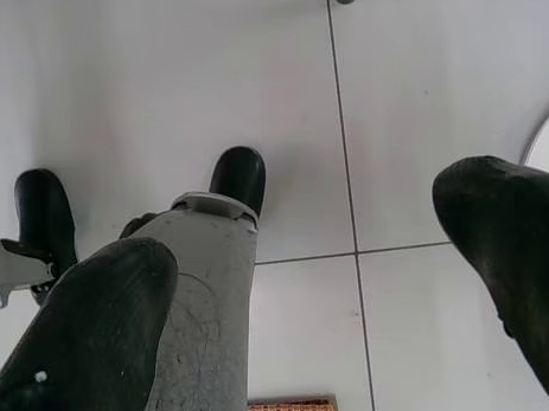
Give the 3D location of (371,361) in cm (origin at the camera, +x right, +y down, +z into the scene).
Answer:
(12.6, 20.2, 63.3)

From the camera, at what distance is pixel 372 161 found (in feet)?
1.983

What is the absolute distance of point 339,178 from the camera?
608 millimetres

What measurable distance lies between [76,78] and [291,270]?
0.369 metres

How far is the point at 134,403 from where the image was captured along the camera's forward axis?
75 millimetres

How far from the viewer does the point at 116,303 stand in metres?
0.076

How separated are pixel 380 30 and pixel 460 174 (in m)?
0.534

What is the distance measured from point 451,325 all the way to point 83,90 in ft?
1.840

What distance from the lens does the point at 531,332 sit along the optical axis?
7.3cm

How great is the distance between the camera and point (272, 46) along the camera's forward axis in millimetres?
588

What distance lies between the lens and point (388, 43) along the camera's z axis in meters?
0.583

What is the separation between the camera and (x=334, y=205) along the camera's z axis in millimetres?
613

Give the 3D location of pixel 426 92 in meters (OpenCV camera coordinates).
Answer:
(0.186, -0.139, 0.589)

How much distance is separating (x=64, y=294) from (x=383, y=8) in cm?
58.7

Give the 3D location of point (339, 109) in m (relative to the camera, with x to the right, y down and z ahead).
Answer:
(0.081, -0.121, 0.598)

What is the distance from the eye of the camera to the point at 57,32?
59.3 centimetres

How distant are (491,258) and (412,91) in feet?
1.783

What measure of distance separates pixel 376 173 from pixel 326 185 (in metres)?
0.064
